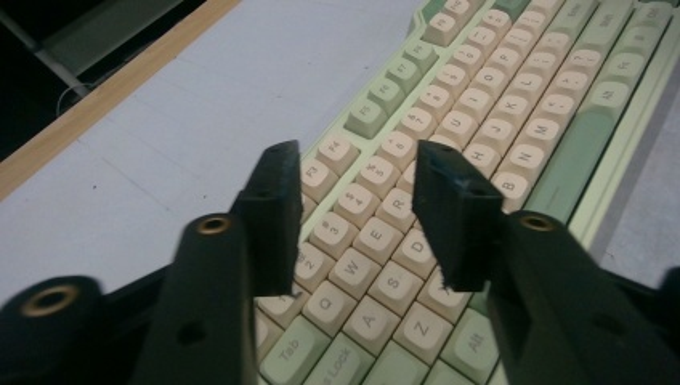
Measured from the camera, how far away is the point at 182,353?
4.8cm

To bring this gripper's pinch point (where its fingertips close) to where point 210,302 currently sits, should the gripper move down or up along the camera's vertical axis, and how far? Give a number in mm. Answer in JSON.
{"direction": "down", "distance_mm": 23}

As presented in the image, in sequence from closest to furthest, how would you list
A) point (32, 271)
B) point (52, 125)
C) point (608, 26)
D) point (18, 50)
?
point (608, 26), point (32, 271), point (52, 125), point (18, 50)

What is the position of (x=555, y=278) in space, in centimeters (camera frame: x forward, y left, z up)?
(6.1, -3.8, -1.5)

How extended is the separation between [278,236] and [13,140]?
5.663 ft

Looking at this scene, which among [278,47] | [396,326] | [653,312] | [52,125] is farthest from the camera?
[52,125]

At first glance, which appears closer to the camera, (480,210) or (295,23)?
(480,210)

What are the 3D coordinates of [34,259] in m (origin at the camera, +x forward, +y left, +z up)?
(0.243, 0.216, -0.047)

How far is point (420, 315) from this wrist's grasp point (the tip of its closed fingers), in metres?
0.066

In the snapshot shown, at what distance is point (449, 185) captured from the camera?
0.084m

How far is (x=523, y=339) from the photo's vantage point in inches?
2.74

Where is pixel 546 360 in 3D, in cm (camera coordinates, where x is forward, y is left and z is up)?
(5.7, -3.4, -2.7)

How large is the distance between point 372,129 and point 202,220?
0.130 meters

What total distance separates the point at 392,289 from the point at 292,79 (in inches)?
8.10

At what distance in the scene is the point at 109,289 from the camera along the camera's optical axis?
0.215 m

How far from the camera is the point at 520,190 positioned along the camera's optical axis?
0.156 m

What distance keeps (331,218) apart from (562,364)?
0.392 ft

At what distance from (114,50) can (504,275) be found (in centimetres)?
171.6

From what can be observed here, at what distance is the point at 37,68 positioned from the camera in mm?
1238

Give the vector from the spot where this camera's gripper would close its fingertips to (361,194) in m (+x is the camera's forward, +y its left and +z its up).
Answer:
(0.061, -0.006, -0.006)

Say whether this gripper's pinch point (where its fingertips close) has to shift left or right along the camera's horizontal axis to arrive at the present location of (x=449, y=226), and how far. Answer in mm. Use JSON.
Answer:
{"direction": "right", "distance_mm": 22}

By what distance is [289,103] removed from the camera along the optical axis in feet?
0.892

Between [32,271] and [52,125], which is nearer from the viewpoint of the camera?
[32,271]

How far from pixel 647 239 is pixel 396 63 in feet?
0.506

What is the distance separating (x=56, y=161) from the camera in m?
0.301

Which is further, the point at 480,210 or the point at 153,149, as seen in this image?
the point at 153,149

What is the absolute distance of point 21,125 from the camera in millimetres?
1289
